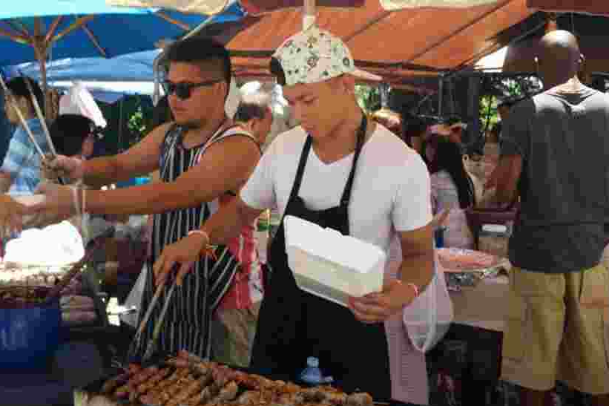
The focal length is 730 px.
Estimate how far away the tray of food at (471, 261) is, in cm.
402.7
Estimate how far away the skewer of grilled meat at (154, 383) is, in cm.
211.9
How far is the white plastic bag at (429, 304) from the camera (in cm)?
299.8
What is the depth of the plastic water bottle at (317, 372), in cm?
224.0
